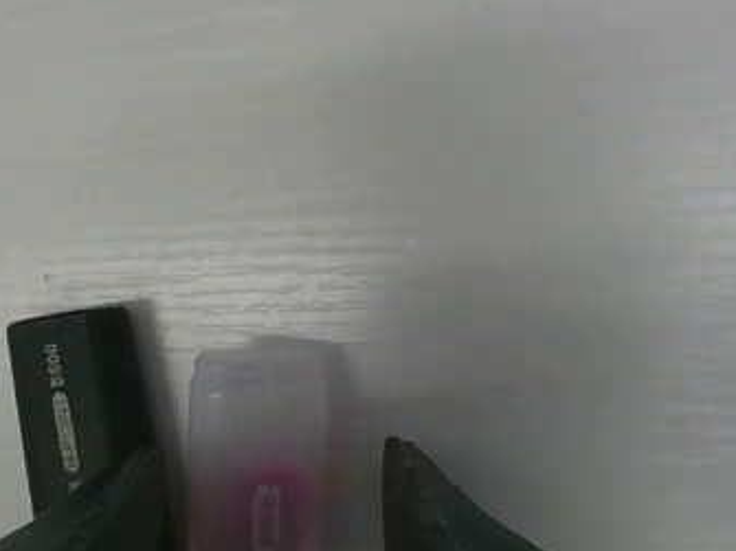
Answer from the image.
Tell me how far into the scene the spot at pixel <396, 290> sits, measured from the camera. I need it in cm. 15.0cm
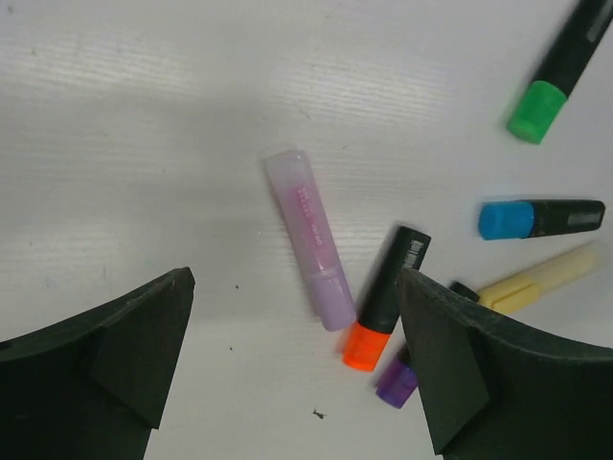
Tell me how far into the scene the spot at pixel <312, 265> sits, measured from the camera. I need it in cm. 23.5cm
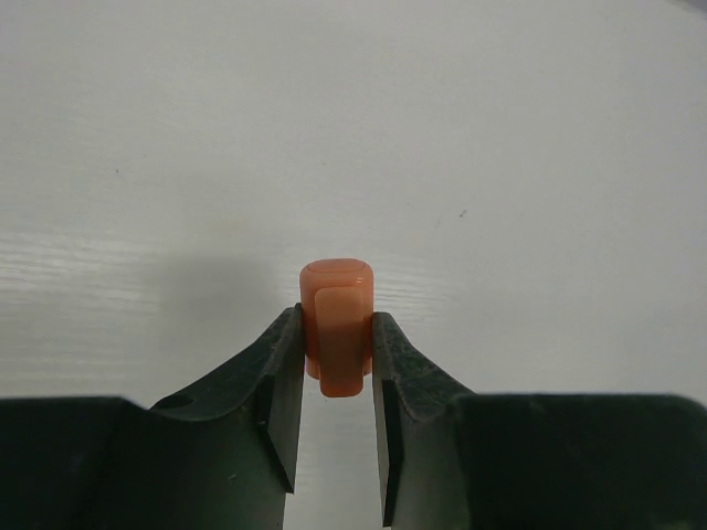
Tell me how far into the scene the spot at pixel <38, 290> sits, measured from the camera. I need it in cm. 18.7cm
